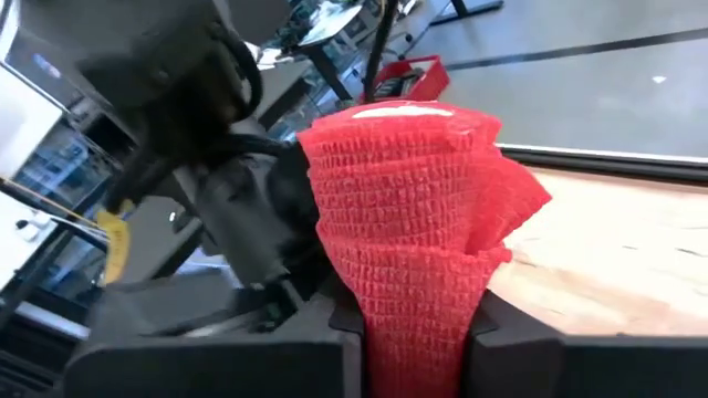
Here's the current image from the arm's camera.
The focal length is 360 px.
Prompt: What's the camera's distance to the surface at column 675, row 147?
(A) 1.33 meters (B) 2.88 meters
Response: A

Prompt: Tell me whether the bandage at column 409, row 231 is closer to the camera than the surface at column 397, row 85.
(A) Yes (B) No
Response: A

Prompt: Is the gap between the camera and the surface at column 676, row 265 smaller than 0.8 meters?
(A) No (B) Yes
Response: B

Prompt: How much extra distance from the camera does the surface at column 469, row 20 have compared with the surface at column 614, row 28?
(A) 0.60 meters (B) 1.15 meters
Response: B

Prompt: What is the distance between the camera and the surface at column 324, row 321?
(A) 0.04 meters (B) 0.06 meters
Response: B

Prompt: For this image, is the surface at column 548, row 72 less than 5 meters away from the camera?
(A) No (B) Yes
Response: B

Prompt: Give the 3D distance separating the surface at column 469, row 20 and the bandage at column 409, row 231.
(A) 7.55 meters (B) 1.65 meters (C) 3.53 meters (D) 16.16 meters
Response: C

